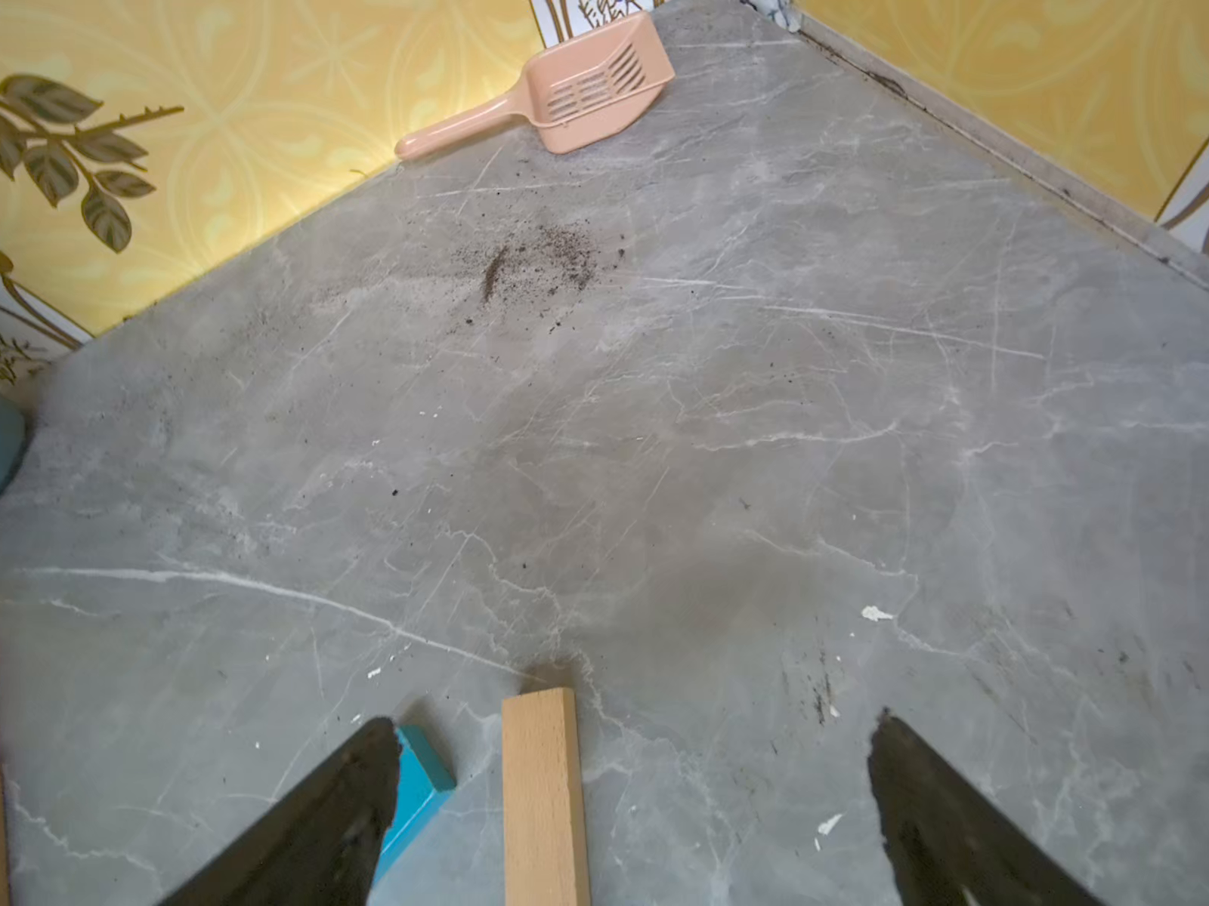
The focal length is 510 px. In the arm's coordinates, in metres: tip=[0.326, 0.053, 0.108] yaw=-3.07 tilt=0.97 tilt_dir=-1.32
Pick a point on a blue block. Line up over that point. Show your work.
Blue block: pixel (428, 784)
Where the gripper would land: (696, 746)
Gap right in the picture ≈ -0.098 m
Gap up in the picture ≈ -0.013 m
Picture right, in the arm's axes = (cos(yaw), sin(yaw)) = (cos(-3.07), sin(-3.07)) = (-0.997, -0.072)
Picture up, in the arm's axes = (-sin(yaw), cos(yaw)) = (0.072, -0.997)
Move = gap right × picture right + gap up × picture up = -0.098 × (-0.997, -0.072) + (-0.013) × (0.072, -0.997) = (0.097, 0.020) m
Target = tip + move = (0.326, 0.053) + (0.097, 0.020) = (0.423, 0.073) m
Length of the move = √(0.097² + 0.020²) = 0.099 m
Lined up to begin with (within 0.02 m)? 0.099 ≥ 0.02, so no
